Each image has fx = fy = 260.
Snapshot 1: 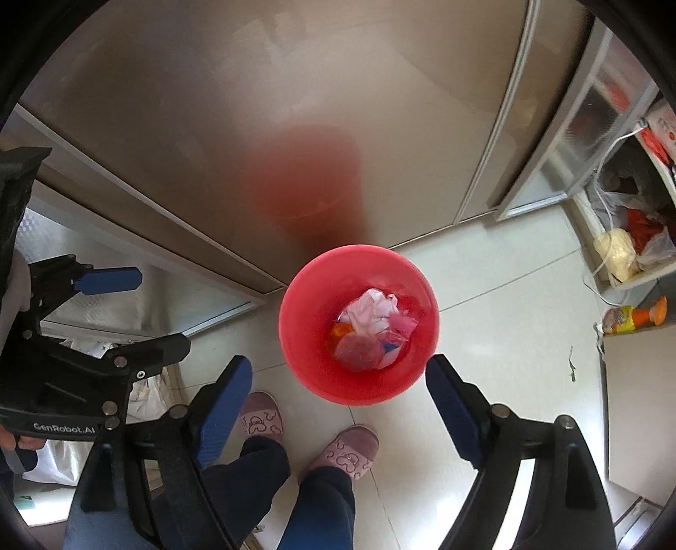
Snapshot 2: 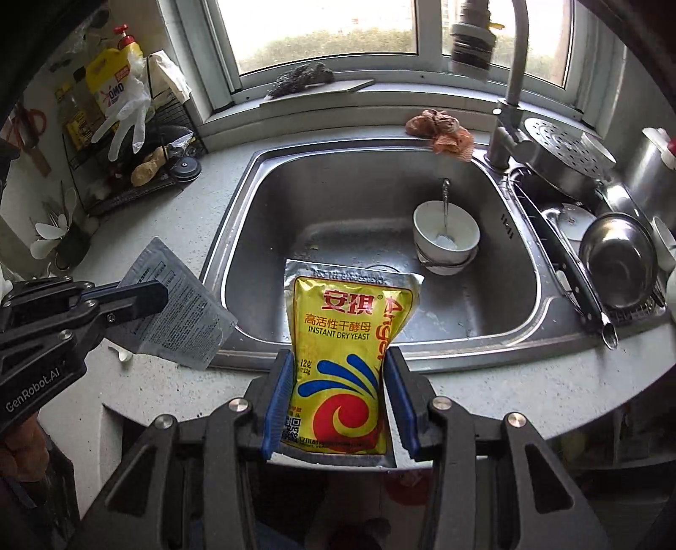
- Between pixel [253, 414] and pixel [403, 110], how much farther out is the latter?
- Pixel [403, 110] sits deeper in the scene than pixel [253, 414], by 343 mm.
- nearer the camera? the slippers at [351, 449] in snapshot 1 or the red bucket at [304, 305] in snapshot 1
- Of the slippers at [351, 449] in snapshot 1 and the red bucket at [304, 305] in snapshot 1, the lower depth value goes to the red bucket.
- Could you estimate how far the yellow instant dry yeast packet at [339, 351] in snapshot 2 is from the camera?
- The z-distance from the camera to the yellow instant dry yeast packet at [339, 351] in snapshot 2 is 107 mm.
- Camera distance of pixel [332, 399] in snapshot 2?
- The depth of pixel [332, 399] in snapshot 2 is 101 mm.
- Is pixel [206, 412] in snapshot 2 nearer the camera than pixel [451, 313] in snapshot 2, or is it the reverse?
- Between pixel [206, 412] in snapshot 2 and pixel [451, 313] in snapshot 2, the one closer to the camera is pixel [206, 412] in snapshot 2.
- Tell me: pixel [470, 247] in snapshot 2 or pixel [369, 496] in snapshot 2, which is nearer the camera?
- Measured from the camera, the closer of pixel [470, 247] in snapshot 2 and pixel [369, 496] in snapshot 2 is pixel [470, 247] in snapshot 2.
